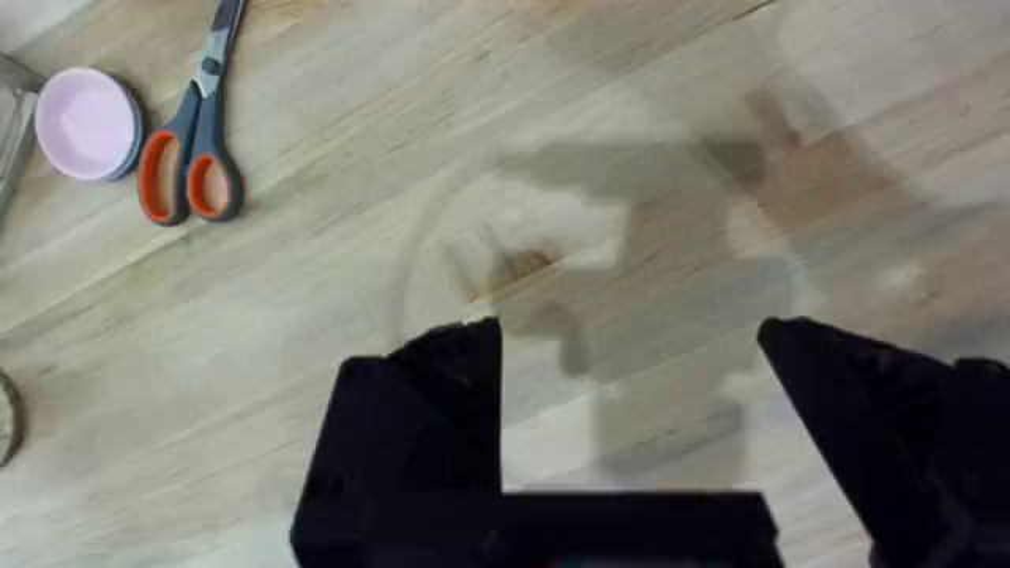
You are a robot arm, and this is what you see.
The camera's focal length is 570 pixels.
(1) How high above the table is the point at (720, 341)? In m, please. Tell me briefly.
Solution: It's 0.000 meters up.
